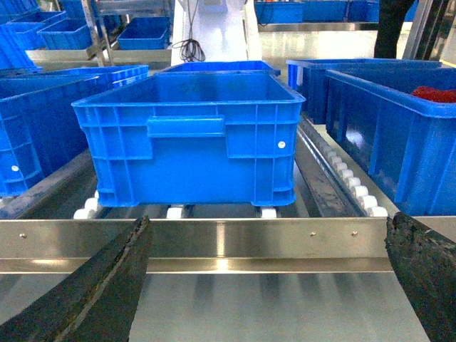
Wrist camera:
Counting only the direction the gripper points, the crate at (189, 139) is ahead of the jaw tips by 0.287 m.
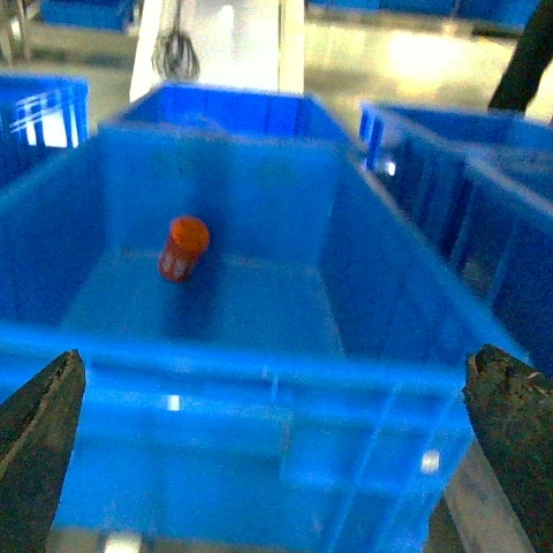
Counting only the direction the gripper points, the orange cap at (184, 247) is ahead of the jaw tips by 0.408 m.
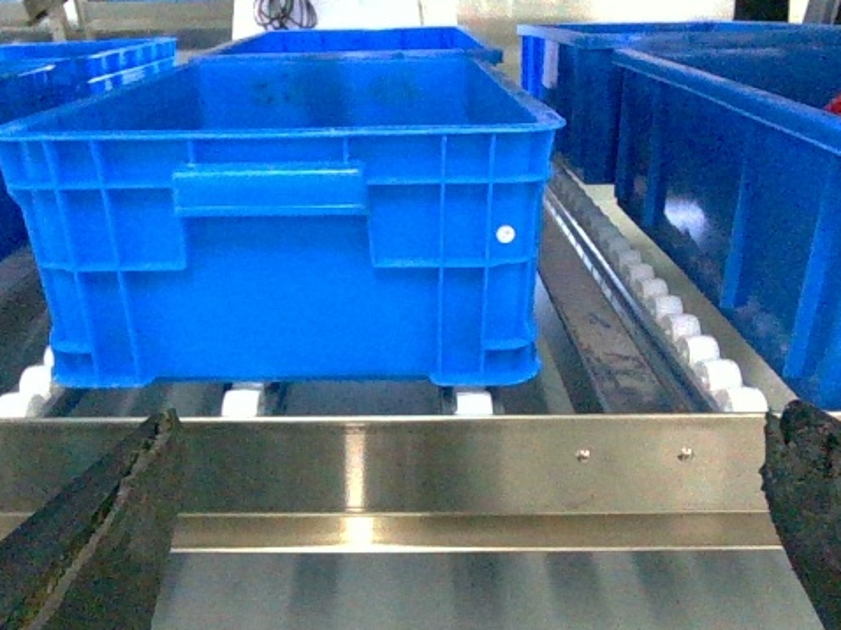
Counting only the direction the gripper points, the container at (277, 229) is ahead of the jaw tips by 0.286 m.
